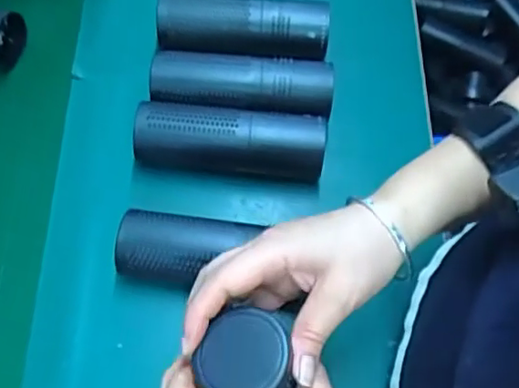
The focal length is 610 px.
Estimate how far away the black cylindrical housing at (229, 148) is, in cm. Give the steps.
Endpoints: (133, 129), (325, 150)
Physical span ≈ 17.2 cm
Apparent span = sqrt((325 - 133)^2 + (150 - 129)^2) = 193 px
Distance = focal length * physical span / apparent span = 610 * 17.2 / 193 = 54.4 cm
